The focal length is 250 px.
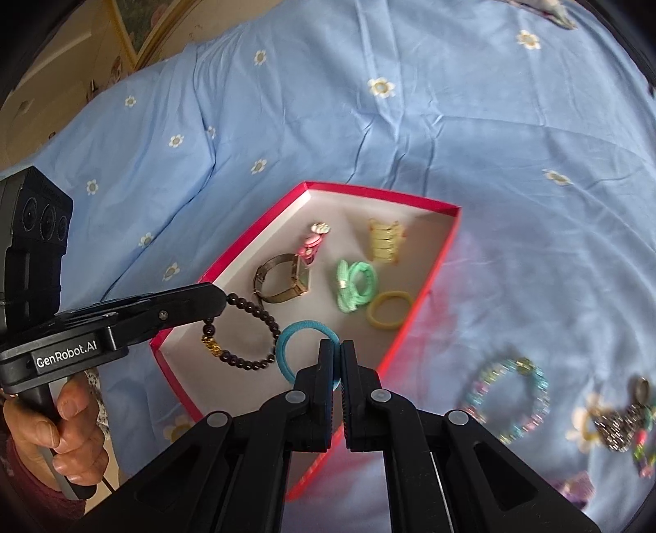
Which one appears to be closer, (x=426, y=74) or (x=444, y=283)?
(x=444, y=283)

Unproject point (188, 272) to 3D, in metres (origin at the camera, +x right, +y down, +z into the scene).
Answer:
(-0.241, -0.014, 0.372)

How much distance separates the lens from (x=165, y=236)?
0.51m

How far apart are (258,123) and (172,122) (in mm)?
341

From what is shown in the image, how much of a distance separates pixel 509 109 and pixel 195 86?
0.86 meters

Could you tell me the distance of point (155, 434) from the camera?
0.546 feet

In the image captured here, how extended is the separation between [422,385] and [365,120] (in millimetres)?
439

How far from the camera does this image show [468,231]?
9.21 inches

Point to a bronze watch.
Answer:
[283,282]

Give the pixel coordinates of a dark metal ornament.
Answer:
[623,417]

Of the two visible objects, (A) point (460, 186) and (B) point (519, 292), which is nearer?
(B) point (519, 292)

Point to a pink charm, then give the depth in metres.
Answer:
(313, 242), 0.264 metres

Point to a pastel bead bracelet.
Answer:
[511, 397]

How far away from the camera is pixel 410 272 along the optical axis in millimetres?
217

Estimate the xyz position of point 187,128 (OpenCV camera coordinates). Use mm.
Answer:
(-452, -475, 582)

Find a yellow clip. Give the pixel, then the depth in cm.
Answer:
(385, 243), 22.1 cm

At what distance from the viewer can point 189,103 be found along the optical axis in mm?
559

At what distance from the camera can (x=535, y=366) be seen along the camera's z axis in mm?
128

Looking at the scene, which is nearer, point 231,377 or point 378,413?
point 378,413

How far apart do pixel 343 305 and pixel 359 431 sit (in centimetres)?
14.5

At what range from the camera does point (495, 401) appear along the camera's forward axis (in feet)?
0.41

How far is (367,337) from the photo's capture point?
7.52 inches

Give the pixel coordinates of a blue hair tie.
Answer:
(295, 349)
